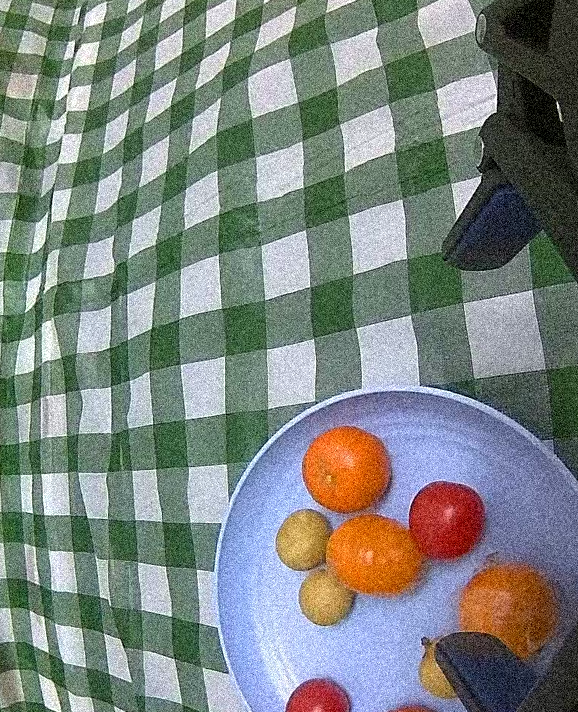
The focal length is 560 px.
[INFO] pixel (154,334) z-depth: 351 mm.
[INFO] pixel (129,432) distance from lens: 360 mm.
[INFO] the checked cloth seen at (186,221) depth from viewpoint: 350 mm.
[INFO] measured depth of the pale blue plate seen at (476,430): 212 mm.
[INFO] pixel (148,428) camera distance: 346 mm.
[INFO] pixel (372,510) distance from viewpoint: 238 mm.
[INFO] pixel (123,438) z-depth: 363 mm.
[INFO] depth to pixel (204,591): 302 mm.
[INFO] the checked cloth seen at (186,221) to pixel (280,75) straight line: 112 mm.
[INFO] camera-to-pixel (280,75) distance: 318 mm.
